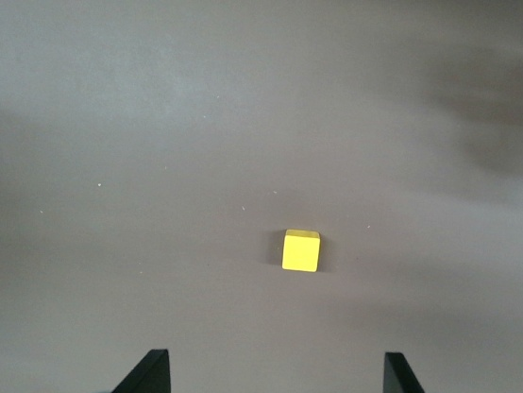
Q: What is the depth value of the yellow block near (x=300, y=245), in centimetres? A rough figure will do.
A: It's about 52 cm away.
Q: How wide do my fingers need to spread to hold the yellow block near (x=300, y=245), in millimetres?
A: It measures about 49 mm.
